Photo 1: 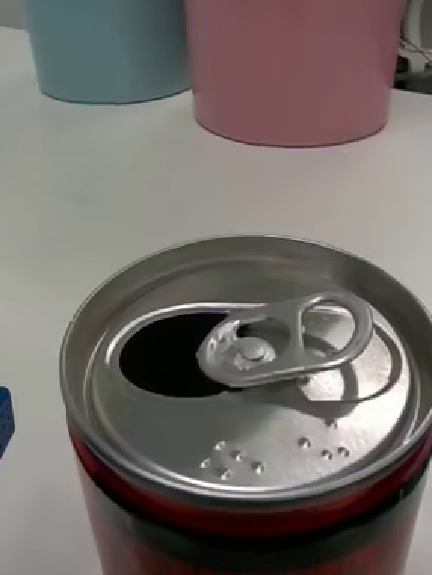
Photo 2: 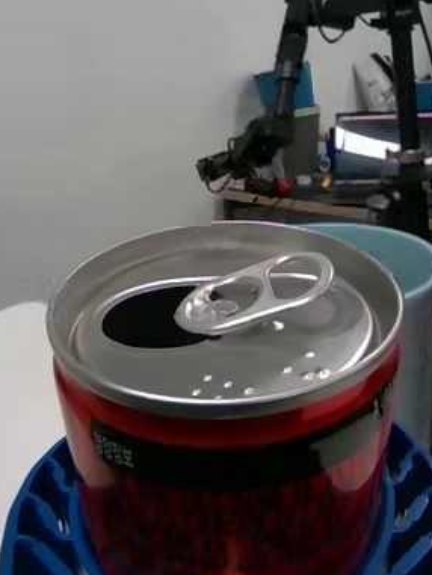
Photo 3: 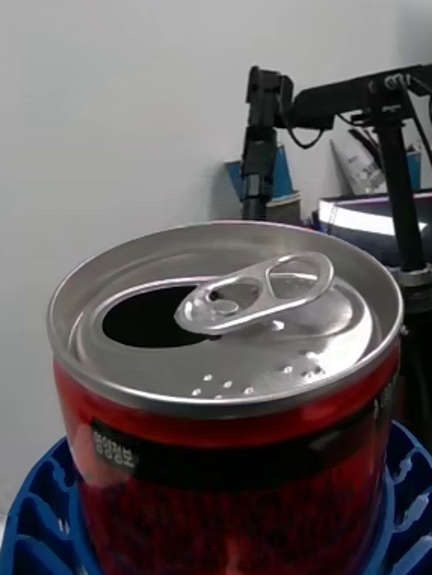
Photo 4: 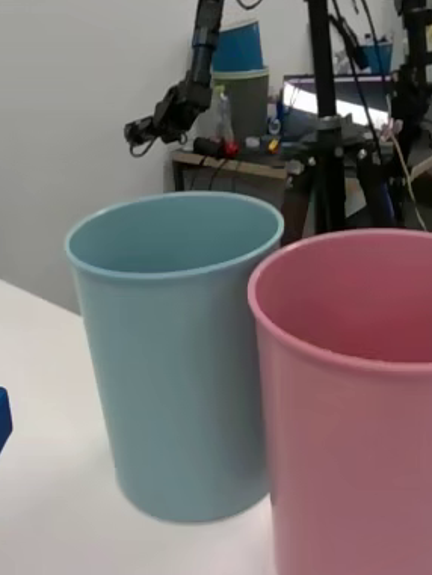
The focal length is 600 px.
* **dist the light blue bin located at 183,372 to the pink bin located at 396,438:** 0.165m.
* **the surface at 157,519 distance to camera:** 0.489m.
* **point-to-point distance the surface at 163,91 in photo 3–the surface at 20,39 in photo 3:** 0.454m.
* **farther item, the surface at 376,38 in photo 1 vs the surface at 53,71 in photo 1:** The surface at 53,71 in photo 1.
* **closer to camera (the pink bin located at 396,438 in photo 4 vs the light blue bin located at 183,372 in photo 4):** The pink bin.
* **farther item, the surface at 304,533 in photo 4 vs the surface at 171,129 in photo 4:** The surface at 171,129 in photo 4.
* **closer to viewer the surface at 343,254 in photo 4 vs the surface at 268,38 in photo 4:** The surface at 343,254 in photo 4.
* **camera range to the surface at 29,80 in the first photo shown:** 0.533m.
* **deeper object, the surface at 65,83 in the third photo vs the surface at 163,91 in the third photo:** The surface at 163,91 in the third photo.
